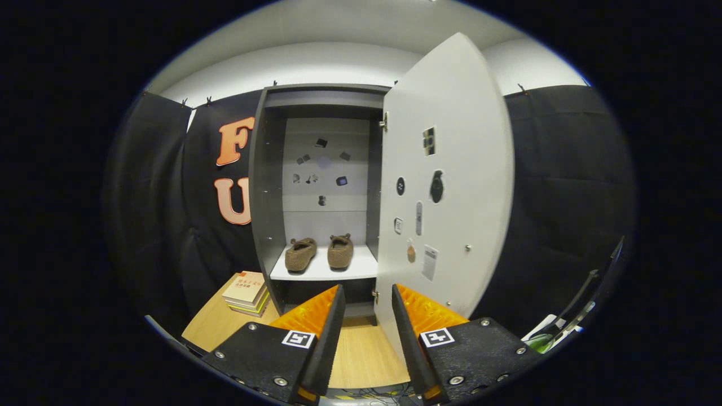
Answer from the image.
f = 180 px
- How far do you reckon the tall grey cabinet at pixel <271, 186> is from pixel <414, 143>? Reply in plain English.
- Looks like 439 mm.
- Need the farther of pixel <269, 88> and the tall grey cabinet at pixel <271, 186> from the camera. Reply in plain English.
- That's the tall grey cabinet at pixel <271, 186>.
- Camera distance of pixel <276, 315>? Reply in plain English.
- Approximately 527 mm.
- If I'm looking through this camera, how far away is pixel <414, 143>? Reply in plain English.
- Depth: 268 mm.
- what depth is pixel <337, 114> at
Reply in plain English.
- Approximately 528 mm.
- Need depth of pixel <340, 239> from the camera. Reply in plain English.
- 611 mm or so.
- Pixel <337, 114> is how far from pixel <370, 147>? Reply in plain English.
- Just about 200 mm.
